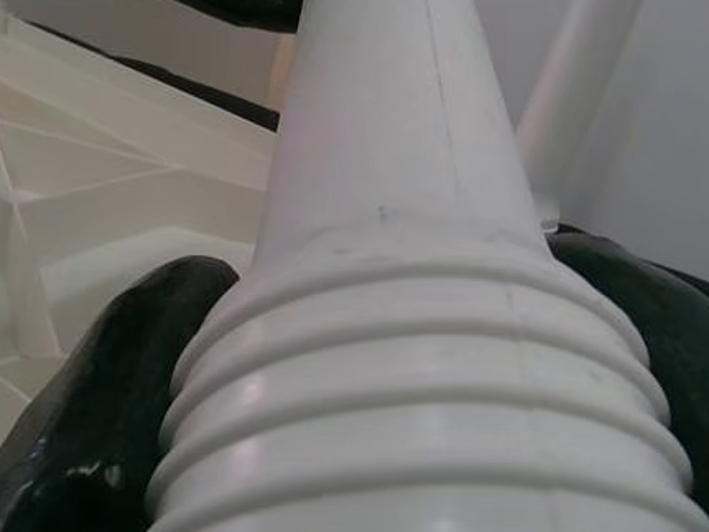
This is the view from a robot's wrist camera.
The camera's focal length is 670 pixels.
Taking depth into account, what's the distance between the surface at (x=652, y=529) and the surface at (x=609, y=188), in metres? 0.60
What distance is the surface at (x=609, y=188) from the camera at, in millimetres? 615
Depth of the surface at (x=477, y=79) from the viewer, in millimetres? 84
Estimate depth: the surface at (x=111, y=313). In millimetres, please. 72
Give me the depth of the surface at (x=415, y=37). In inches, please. 3
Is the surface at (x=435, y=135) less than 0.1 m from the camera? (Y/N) Y
